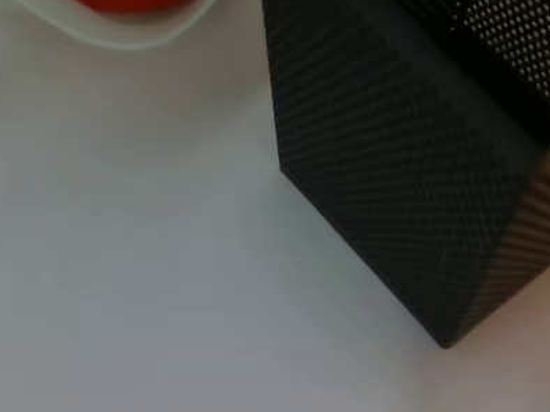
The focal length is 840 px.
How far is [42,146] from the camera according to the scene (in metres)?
0.250

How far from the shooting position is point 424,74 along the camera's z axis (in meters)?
0.135

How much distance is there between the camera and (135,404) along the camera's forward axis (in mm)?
216

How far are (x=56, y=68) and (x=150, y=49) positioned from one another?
30 mm

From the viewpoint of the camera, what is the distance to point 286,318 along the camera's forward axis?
22.4 centimetres

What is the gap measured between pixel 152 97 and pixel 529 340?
0.129 metres

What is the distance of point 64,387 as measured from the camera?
0.717 feet

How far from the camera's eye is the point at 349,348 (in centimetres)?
21.9

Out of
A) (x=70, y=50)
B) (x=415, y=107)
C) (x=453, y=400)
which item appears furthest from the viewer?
(x=70, y=50)

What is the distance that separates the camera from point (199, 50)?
262 millimetres

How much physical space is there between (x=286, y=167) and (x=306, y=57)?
0.066 meters

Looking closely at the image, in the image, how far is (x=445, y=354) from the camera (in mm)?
217

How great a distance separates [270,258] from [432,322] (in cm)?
4.8

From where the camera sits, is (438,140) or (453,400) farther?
(453,400)

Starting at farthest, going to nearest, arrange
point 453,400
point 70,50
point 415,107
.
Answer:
point 70,50 > point 453,400 > point 415,107

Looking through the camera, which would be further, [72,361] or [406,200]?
[72,361]

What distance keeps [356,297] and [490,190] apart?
3.53 inches

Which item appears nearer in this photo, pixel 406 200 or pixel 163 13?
pixel 406 200

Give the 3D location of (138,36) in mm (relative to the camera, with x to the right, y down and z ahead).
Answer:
(-42, -52, 263)

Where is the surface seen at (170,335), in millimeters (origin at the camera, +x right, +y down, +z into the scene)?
(-28, 35, 223)

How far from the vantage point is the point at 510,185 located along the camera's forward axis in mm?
134

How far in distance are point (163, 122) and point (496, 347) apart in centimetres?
11.5

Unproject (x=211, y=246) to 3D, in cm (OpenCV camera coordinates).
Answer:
(-1.8, 1.1, 23.4)
